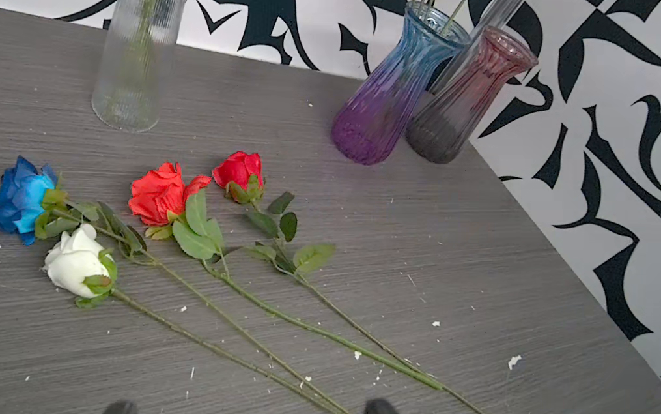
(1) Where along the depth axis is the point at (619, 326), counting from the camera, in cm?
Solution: 87.0
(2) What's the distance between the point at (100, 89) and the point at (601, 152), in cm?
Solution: 84.5
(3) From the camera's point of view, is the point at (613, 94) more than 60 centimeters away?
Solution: Yes.
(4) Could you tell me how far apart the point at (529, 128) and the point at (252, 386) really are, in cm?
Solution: 79.6
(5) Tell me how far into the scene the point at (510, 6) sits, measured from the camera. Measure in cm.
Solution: 99.2
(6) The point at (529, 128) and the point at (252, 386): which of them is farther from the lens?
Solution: point at (529, 128)
